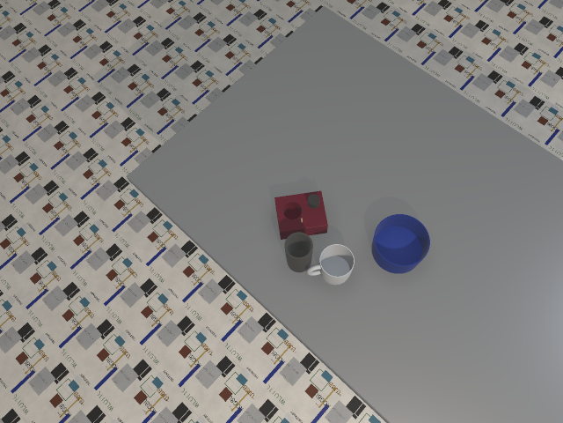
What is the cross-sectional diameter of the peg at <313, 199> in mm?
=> 26
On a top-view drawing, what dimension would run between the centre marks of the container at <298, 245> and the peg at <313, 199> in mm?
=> 123
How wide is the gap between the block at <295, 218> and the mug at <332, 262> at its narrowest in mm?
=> 53
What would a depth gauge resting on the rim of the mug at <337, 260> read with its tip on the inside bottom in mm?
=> 67
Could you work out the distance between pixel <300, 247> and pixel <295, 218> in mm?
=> 73
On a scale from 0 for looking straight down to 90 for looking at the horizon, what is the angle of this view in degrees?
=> 24
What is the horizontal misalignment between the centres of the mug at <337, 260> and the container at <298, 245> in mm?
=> 82
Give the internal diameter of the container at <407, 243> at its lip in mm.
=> 112
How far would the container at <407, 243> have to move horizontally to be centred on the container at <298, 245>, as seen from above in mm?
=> 218
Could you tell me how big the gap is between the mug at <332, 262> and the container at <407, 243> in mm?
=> 52
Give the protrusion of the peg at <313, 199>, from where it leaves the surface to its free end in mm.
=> 19
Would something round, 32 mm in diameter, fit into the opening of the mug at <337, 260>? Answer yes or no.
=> Yes.
